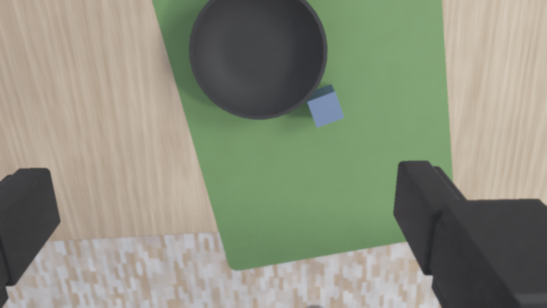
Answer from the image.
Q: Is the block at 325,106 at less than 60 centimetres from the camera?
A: yep
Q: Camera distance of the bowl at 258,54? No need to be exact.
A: approx. 38 centimetres
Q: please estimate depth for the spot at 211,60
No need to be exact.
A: approx. 37 centimetres
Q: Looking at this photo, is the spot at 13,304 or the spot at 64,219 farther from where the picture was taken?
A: the spot at 13,304
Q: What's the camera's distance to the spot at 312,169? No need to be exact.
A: approx. 42 centimetres
